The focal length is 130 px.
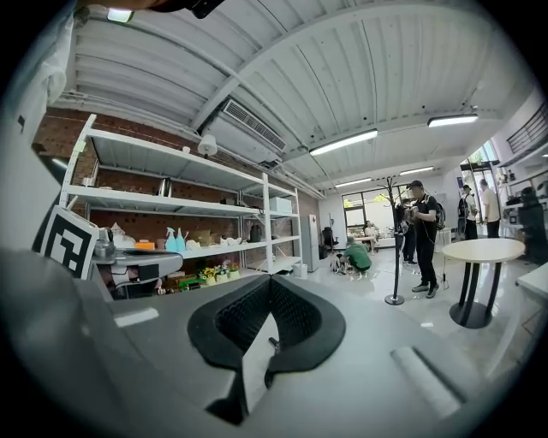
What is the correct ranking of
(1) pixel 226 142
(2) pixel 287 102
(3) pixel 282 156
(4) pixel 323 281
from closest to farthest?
(2) pixel 287 102
(1) pixel 226 142
(4) pixel 323 281
(3) pixel 282 156

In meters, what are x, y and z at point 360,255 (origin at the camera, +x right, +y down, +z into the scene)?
(1.848, 0.861, 2.330)

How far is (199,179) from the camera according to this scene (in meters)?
1.453

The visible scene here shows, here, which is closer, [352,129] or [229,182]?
[229,182]

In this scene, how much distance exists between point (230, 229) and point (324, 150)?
202.5 cm

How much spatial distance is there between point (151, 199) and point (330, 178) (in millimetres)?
4241

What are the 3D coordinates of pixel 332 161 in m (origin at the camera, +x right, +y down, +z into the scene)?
(1.602, -1.398, 3.074)

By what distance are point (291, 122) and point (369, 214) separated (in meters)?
4.531

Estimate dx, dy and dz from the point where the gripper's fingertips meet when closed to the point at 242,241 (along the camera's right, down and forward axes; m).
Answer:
(-0.313, 0.250, 1.287)

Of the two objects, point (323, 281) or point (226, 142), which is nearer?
point (226, 142)

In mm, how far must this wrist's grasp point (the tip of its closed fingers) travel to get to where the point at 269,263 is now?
1571

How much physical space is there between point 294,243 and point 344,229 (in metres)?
2.742

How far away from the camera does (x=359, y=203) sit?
178.24 inches

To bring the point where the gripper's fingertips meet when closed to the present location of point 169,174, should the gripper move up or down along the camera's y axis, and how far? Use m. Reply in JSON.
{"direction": "up", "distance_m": 0.506}

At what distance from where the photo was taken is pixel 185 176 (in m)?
1.320

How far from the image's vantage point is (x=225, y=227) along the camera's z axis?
73.06 inches

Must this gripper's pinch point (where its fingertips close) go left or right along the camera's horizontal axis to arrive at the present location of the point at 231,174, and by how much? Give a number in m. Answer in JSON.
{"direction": "left", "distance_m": 0.422}

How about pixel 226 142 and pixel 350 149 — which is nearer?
pixel 226 142

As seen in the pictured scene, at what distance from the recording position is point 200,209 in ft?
3.576

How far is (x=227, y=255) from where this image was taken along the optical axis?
5.903ft

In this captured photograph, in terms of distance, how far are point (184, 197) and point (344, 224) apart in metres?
5.251

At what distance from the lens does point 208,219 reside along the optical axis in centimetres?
165.1

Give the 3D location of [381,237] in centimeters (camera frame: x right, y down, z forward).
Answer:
(416.3, 87.7, 399.9)

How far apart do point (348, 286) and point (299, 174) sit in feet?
10.496

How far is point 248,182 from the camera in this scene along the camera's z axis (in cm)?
170.9

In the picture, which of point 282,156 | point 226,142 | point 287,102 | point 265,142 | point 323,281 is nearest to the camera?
point 287,102

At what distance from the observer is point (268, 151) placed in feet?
6.872
